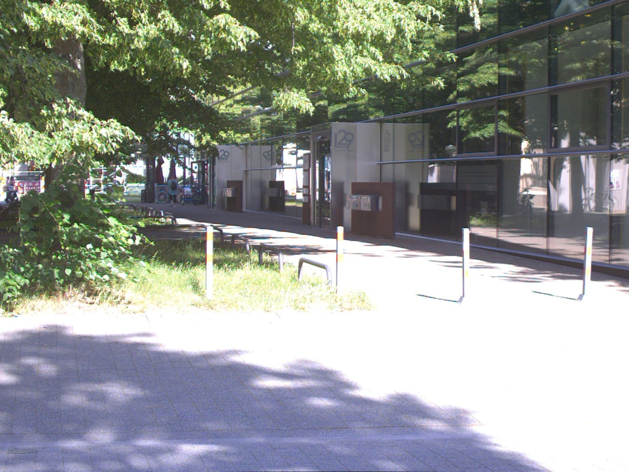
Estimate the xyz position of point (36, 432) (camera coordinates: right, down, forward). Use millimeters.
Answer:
(-1851, 1297, 8999)

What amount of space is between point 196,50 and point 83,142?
5.34 ft

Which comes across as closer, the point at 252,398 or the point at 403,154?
the point at 252,398

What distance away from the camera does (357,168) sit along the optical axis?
109ft

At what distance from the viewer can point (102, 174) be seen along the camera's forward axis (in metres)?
13.0

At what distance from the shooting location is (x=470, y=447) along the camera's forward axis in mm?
8725

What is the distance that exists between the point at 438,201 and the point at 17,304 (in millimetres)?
19868

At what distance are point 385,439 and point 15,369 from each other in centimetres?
368

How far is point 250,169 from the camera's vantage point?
5579cm

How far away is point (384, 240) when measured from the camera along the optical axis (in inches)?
1128

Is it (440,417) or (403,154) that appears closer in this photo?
(440,417)

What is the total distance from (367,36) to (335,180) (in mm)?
18505

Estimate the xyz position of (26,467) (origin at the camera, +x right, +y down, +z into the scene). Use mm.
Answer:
(-1675, 1336, 7864)

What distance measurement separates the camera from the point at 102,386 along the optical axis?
34.7ft

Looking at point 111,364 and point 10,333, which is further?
point 10,333

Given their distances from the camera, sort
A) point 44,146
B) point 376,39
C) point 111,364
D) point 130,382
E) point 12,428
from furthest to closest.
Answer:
point 376,39 → point 44,146 → point 111,364 → point 130,382 → point 12,428

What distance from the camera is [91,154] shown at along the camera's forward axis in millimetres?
12759

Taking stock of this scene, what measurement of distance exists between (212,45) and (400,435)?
5317 mm

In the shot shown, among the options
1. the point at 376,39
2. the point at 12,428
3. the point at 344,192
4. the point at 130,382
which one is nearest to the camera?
the point at 12,428

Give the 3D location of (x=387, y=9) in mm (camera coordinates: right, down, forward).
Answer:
(915, -2837, 16960)

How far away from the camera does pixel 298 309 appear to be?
50.6 feet

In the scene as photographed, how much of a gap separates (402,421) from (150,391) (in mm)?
2087

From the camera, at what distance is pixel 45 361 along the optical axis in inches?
457
